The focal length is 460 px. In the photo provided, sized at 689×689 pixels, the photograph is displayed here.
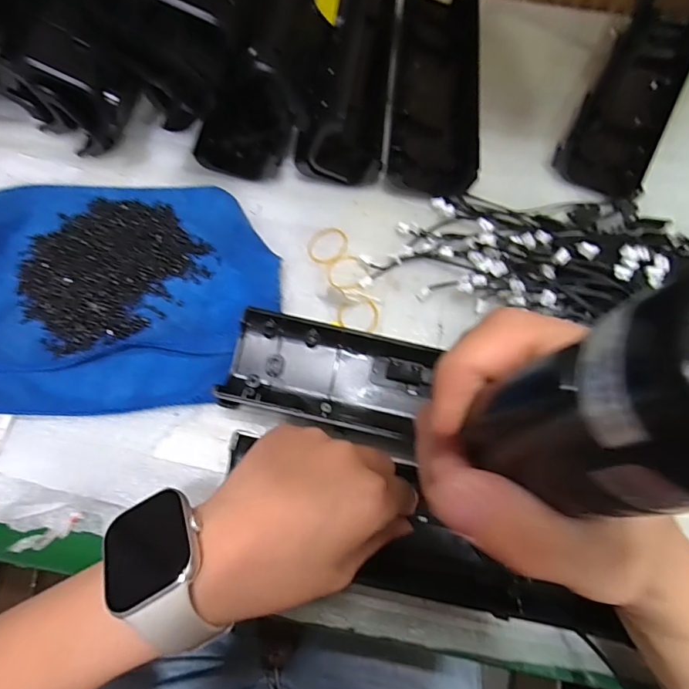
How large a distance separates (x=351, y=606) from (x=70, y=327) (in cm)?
25.7

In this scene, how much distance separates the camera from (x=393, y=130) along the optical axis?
37.7 centimetres

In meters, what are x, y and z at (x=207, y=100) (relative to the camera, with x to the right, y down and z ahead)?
(-0.088, -0.156, 0.289)

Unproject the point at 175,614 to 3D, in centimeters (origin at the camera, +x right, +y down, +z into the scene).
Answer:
(-6.6, 10.5, 18.0)

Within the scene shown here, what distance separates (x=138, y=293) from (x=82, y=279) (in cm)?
3.9

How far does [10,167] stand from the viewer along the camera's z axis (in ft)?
1.203

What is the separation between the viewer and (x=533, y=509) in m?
0.118

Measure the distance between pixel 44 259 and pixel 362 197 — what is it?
0.805ft

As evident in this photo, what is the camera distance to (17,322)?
0.313 m

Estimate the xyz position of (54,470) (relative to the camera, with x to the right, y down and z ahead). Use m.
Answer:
(-0.183, 0.079, 0.287)

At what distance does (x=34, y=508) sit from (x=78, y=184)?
24.7cm

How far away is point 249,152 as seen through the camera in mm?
366

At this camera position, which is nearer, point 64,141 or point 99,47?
point 99,47

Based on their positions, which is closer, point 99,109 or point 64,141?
point 99,109

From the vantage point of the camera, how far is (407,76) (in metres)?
0.421

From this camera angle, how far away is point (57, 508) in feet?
0.925

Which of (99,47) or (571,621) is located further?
(99,47)

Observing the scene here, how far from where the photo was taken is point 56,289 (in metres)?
0.313

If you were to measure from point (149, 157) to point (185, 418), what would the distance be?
0.748ft

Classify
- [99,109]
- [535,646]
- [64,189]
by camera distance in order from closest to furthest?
[535,646], [99,109], [64,189]

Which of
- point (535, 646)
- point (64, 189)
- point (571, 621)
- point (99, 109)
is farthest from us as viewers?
point (64, 189)

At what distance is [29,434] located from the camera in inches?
11.59

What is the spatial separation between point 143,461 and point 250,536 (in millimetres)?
130
